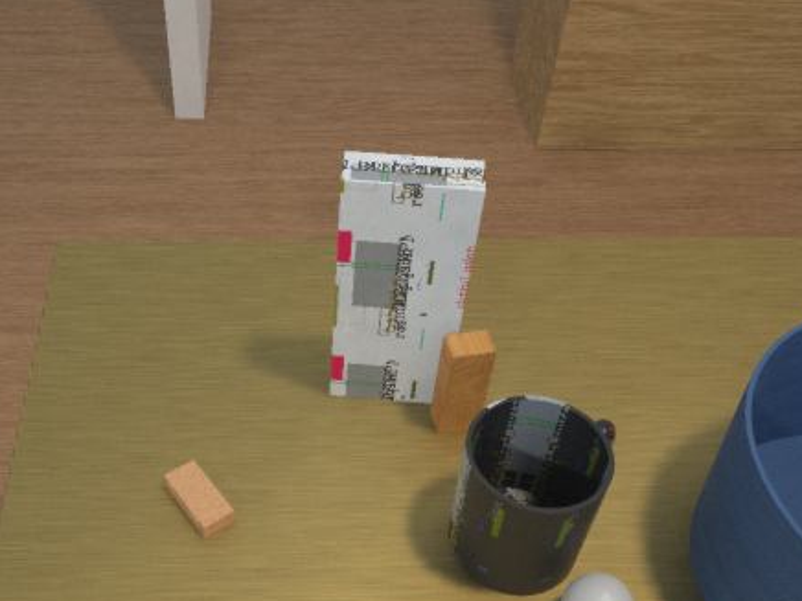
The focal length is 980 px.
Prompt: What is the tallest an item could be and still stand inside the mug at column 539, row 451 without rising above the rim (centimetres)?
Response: 9.3 centimetres

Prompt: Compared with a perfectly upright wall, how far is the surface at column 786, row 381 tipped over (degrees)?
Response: 3°

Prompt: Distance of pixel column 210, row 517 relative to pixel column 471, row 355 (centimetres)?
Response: 20.2 centimetres

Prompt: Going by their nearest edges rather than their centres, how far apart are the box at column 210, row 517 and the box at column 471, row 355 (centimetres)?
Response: 16.1 centimetres

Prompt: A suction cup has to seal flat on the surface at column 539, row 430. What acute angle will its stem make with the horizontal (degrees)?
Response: 1°

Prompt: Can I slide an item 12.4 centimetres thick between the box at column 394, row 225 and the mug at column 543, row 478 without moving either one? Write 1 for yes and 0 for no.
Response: 0

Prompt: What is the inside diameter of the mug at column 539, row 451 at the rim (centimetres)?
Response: 8.1 centimetres

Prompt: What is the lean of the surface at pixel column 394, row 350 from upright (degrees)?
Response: 0°

